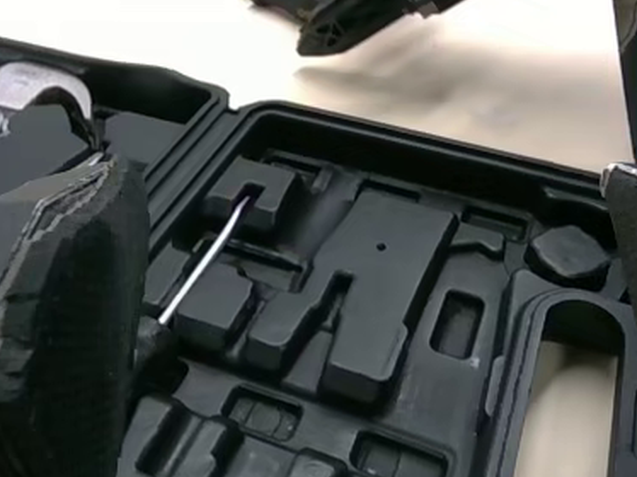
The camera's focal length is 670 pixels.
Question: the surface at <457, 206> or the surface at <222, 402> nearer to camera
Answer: surface at <222, 402>

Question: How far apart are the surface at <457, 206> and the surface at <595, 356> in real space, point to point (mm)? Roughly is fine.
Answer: 82

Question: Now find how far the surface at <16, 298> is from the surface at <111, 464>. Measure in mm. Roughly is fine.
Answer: 28

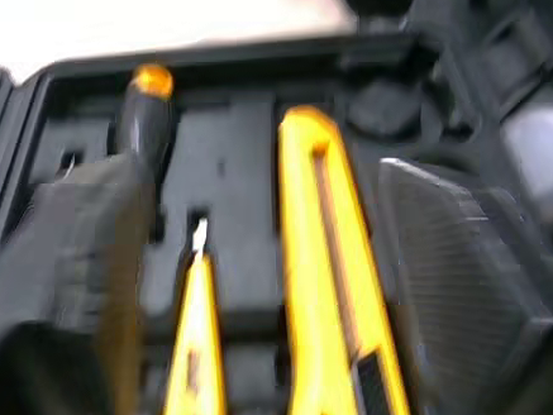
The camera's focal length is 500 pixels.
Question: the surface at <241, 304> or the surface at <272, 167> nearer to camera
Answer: surface at <241, 304>

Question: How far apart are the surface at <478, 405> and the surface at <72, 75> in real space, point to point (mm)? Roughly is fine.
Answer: 195

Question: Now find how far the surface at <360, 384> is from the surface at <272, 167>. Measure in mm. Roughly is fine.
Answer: 87

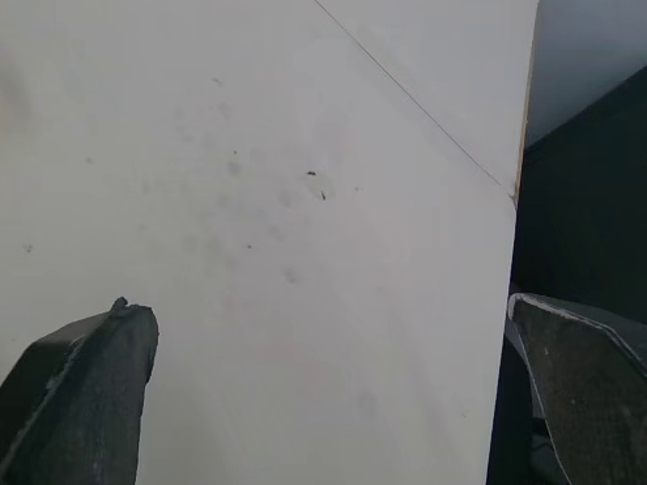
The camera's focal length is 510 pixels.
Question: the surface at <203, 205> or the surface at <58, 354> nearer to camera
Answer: surface at <58, 354>

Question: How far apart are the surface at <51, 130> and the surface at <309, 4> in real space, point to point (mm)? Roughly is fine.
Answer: 206

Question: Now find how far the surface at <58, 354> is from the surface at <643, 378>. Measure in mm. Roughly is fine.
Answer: 76

